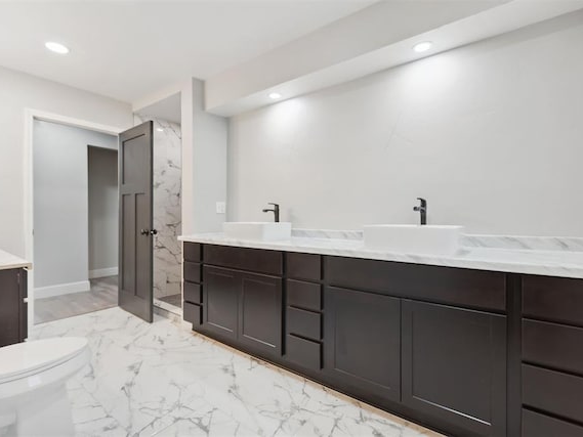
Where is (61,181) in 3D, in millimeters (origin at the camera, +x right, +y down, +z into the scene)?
(-3091, -496, 4208)

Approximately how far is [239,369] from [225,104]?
2275 mm

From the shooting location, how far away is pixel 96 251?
5.25 meters

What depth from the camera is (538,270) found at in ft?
4.12

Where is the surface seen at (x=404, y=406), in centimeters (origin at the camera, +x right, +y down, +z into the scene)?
(60, 101, 168)

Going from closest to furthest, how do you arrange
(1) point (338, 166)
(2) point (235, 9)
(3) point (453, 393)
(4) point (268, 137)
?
(3) point (453, 393), (2) point (235, 9), (1) point (338, 166), (4) point (268, 137)

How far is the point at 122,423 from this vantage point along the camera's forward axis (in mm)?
1634

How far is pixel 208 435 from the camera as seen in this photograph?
60.9 inches

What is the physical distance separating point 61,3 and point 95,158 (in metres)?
3.74

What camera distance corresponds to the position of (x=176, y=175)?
4090 mm

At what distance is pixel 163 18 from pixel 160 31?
0.16 m

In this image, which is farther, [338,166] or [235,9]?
[338,166]

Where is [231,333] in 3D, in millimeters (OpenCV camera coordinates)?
(-476, 904, 2468)

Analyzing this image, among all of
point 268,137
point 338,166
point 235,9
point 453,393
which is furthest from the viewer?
point 268,137

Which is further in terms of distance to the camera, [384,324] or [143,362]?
[143,362]

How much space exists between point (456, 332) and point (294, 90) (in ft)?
6.91

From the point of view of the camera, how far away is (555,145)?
1.67m

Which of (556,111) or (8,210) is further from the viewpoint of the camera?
(8,210)

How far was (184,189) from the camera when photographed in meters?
3.08

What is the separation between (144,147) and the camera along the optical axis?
3.15 meters

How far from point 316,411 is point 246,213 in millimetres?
1881

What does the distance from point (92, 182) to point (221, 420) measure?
4.88 metres

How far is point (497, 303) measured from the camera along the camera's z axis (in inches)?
53.4
